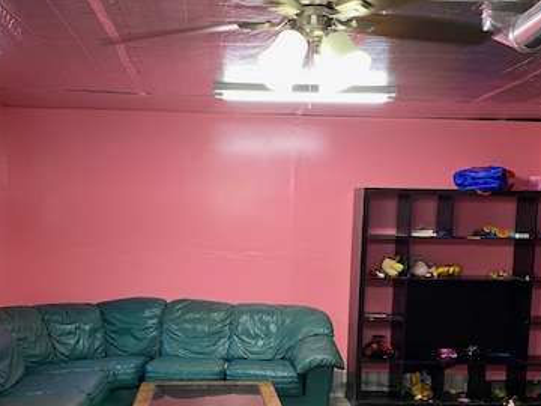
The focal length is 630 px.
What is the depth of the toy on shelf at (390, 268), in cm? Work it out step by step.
Edge pixels: (371, 271), (406, 269)
Actual span ≈ 30.0 cm
Span in pixels = √((406 - 371)² + (271 - 269)²) = 35 px
Distance from the camera = focal length · actual span / span in pixels = 630 · 30.0 / 35 = 540.0 cm
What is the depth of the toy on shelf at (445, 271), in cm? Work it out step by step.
Edge pixels: (428, 273), (462, 269)
Actual span ≈ 29.9 cm
Span in pixels = √((462 - 428)² + (273 - 269)²) = 34 px
Distance from the camera = focal length · actual span / span in pixels = 630 · 29.9 / 34 = 554.0 cm
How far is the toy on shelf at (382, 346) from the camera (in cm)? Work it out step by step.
Edge pixels: (362, 350), (396, 350)
Actual span ≈ 30.0 cm
Span in pixels = 396 - 362 = 34 px
Distance from the camera = focal length · actual span / span in pixels = 630 · 30.0 / 34 = 555.9 cm
